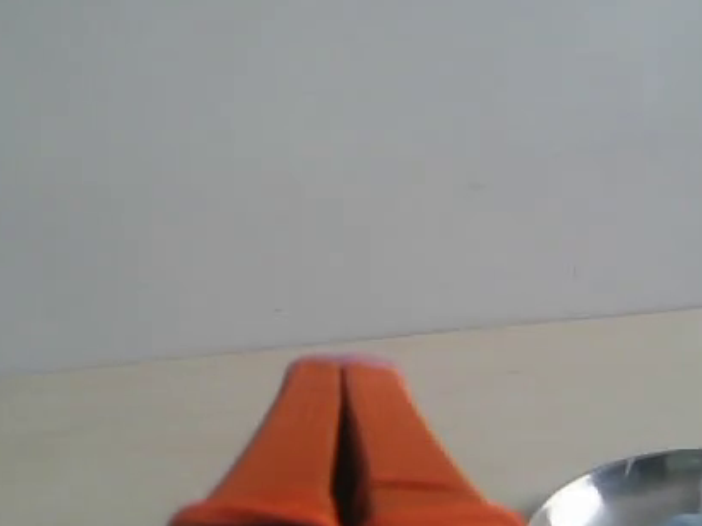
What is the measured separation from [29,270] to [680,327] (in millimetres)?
522

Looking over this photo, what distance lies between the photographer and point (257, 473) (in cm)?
8.6

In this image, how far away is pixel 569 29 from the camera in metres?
0.630

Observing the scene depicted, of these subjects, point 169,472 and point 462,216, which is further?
point 462,216

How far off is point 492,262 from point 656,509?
266 millimetres

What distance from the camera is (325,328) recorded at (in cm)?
70.4

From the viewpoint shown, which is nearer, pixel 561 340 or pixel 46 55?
pixel 46 55

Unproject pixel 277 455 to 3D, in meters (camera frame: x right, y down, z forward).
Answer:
(-0.008, 0.020, 0.090)

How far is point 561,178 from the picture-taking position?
67.4cm

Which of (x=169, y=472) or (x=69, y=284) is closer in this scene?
(x=169, y=472)

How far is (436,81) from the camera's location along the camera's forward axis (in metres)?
0.636

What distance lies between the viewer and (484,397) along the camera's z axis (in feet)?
2.006

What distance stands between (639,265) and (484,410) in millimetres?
211

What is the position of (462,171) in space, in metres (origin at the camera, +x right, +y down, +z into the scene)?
(0.088, -0.073, 0.665)

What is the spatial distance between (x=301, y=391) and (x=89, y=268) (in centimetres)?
59.8

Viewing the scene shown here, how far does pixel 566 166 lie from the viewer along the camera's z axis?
0.671 metres

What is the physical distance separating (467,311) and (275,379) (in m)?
0.172

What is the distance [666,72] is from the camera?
0.648 meters

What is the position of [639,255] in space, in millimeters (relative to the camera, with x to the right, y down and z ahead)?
(239, -7, 703)

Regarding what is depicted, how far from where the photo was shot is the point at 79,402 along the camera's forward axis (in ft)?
2.118

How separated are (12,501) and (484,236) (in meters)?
0.391
